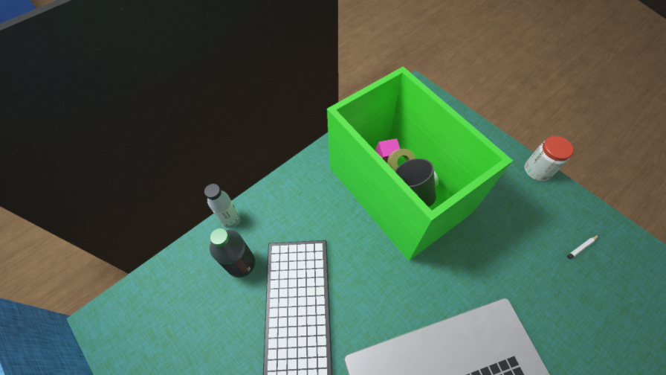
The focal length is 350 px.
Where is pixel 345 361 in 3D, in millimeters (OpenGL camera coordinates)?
(23, -330, -668)

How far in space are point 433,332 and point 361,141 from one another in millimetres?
398

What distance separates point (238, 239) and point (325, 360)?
281mm

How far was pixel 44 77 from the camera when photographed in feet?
2.408

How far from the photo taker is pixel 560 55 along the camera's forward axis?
197.2cm

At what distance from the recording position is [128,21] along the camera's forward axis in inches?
30.41

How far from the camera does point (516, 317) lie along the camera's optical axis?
2.302 feet

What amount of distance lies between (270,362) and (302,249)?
0.749 feet

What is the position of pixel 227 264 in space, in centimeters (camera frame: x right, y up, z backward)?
(-20.3, -14.8, -67.8)

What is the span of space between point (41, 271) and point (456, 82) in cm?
209.7

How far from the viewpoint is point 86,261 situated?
143.1 cm

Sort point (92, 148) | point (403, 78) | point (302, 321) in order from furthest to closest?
point (92, 148)
point (403, 78)
point (302, 321)

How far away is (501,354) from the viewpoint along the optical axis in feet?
2.197

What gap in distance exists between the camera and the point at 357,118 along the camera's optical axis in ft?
2.551

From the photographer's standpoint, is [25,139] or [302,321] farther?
[25,139]

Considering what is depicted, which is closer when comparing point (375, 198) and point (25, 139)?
point (375, 198)

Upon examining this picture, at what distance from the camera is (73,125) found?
840 millimetres

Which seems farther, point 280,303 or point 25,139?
point 25,139

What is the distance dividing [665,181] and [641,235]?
111.0 centimetres

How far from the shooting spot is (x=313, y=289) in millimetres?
730

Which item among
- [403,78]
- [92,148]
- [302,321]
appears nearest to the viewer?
[302,321]

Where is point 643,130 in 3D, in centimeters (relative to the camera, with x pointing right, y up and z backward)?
(150.7, 27.6, -170.8)

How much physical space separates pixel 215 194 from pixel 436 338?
0.518m
